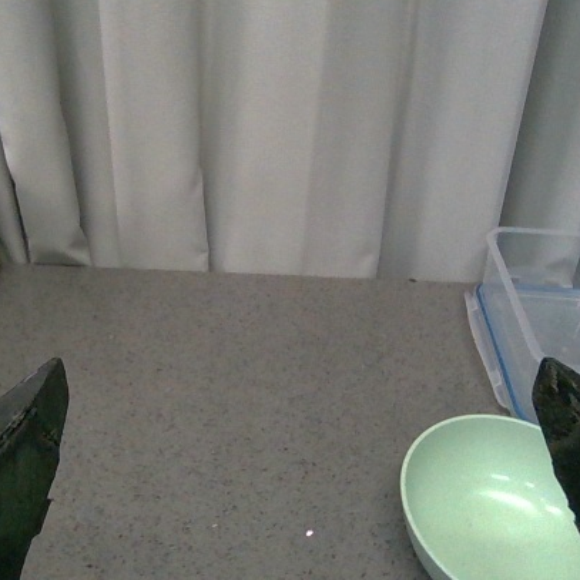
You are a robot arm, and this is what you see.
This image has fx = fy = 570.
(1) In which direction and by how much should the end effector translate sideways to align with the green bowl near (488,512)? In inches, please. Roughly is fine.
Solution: 6 right
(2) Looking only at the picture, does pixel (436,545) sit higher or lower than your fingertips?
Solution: lower
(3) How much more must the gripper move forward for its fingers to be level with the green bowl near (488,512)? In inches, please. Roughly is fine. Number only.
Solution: 7
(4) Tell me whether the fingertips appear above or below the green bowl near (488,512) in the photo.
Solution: above
